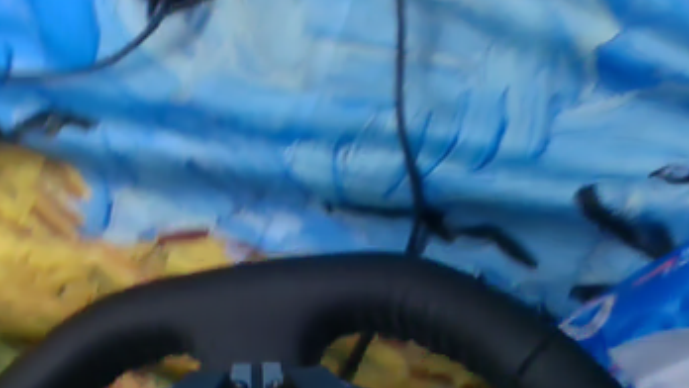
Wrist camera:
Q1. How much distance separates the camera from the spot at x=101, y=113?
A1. 40.3 cm.

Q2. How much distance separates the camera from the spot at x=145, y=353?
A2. 33.3 cm.

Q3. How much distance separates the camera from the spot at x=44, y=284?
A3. 42.7 cm.

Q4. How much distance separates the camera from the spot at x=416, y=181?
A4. 40.0 cm.

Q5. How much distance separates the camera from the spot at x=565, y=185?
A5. 40.0 cm.

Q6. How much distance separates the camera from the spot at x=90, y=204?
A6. 42.0 cm.

